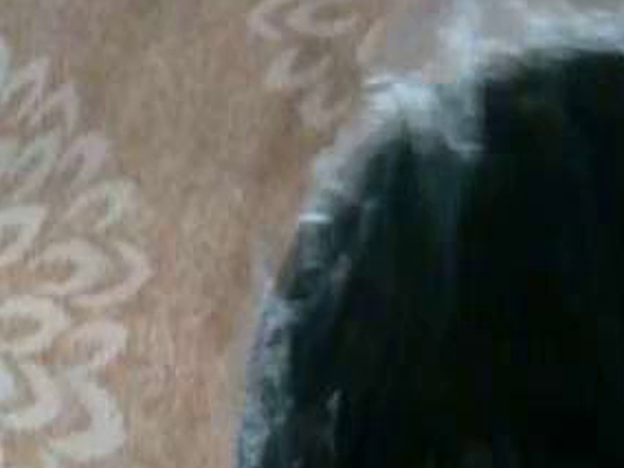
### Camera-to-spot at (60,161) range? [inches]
22.4in

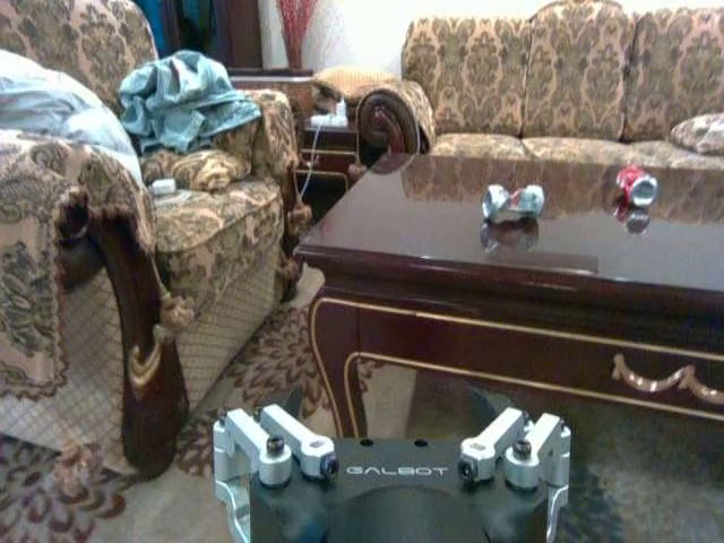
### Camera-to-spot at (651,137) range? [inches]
78.0in

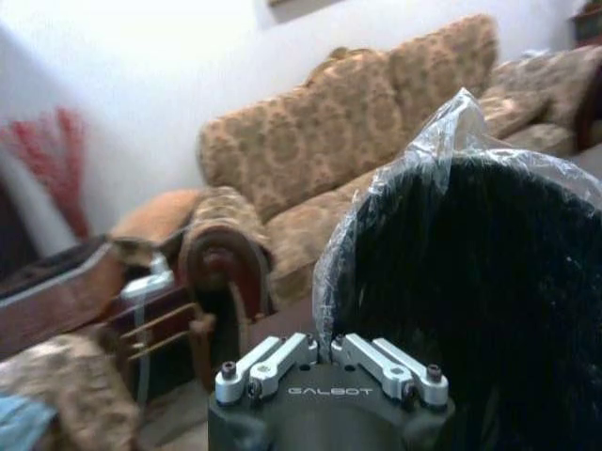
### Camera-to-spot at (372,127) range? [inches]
76.3in

